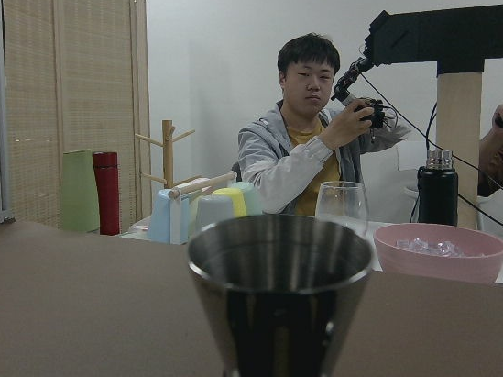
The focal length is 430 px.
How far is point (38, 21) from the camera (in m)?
1.448
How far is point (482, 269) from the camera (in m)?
0.601
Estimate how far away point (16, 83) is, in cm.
134.6
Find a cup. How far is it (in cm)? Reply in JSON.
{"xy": [272, 303], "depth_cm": 19.3}
